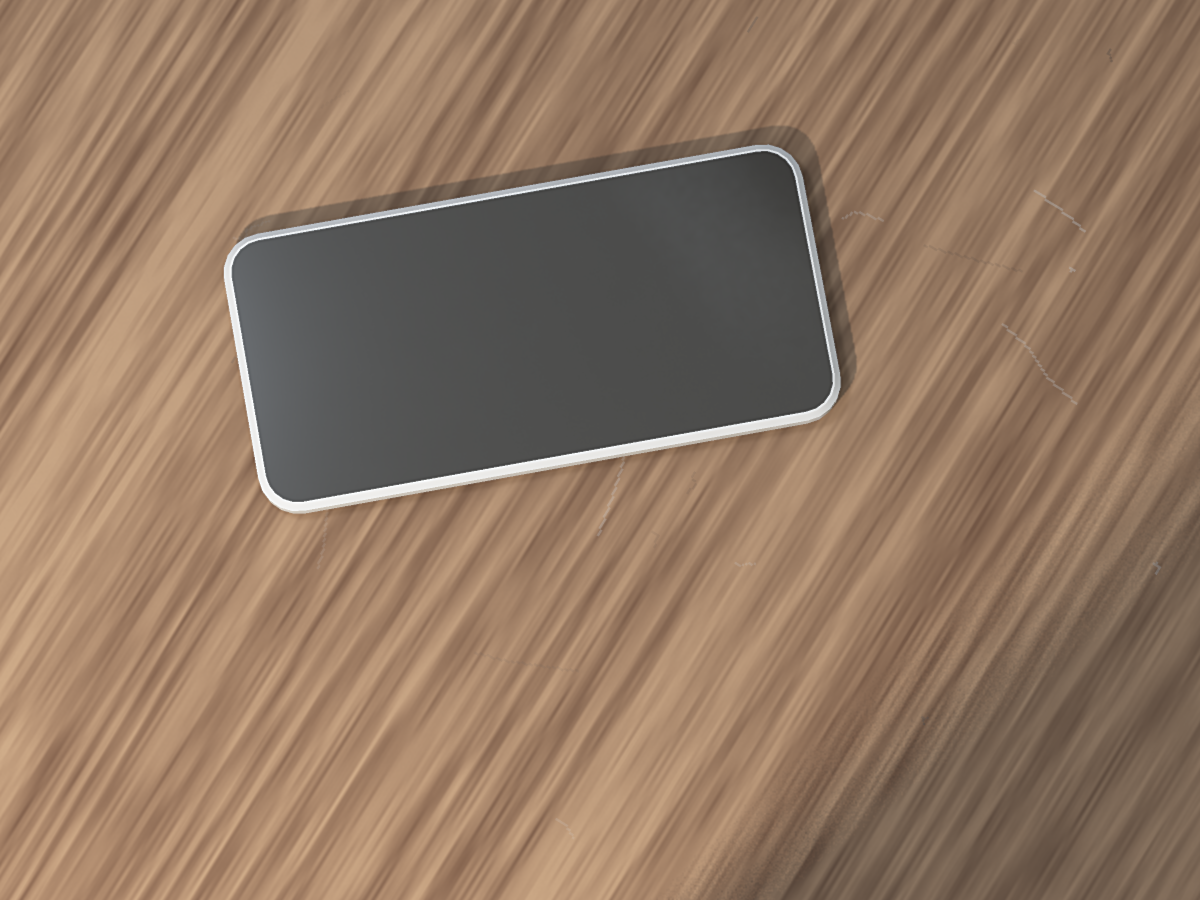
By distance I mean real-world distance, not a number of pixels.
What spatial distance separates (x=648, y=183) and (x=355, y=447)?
0.326ft

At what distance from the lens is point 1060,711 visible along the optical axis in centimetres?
123.0

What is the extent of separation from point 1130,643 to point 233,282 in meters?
0.242

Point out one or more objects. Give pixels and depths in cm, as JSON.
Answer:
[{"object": "phone", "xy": [531, 329], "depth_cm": 123.7}]

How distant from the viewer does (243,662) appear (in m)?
1.234

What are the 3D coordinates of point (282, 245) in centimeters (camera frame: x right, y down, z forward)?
(-8.0, -5.1, 124.1)

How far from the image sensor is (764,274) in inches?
48.77

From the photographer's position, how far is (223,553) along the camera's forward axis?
1238mm

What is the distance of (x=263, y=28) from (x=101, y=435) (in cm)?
11.2

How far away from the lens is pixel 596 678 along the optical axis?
1232 millimetres

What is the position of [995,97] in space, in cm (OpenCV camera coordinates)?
(10.0, -8.9, 125.3)

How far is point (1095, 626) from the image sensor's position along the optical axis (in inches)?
48.56

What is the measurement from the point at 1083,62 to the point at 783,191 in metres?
0.085

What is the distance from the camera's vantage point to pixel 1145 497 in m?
1.238

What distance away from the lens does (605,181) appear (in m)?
1.242
